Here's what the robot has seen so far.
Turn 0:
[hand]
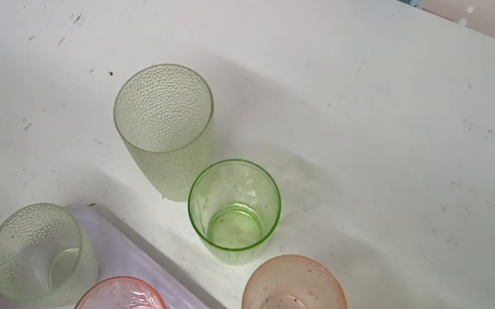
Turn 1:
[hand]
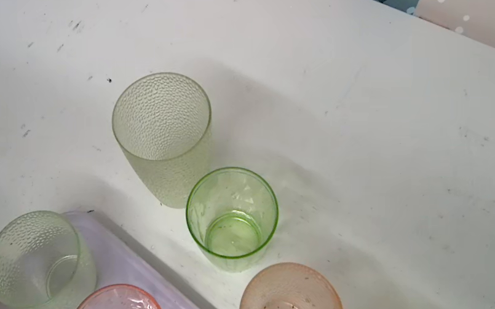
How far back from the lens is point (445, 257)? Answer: It's roughly 0.392 m from the lens.
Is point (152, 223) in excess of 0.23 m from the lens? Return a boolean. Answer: true
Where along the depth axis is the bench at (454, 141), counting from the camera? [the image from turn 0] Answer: It's roughly 0.443 m from the lens.
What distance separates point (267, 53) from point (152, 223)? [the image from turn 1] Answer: Best guess: 0.232 m.
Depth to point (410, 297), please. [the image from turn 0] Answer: Close to 0.370 m.
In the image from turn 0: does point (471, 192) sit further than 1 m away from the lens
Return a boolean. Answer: false
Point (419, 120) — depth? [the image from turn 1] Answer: Looks like 0.461 m.
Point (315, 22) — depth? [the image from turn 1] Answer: I'd estimate 0.525 m.
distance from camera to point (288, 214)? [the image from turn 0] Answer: Its depth is about 0.404 m.
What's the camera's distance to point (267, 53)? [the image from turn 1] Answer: Roughly 0.502 m from the viewpoint.
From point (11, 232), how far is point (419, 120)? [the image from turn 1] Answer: 0.408 m
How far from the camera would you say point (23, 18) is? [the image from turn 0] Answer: Roughly 0.521 m.
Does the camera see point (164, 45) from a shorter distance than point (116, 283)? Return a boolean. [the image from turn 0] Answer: false
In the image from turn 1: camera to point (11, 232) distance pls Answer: Around 0.319 m.
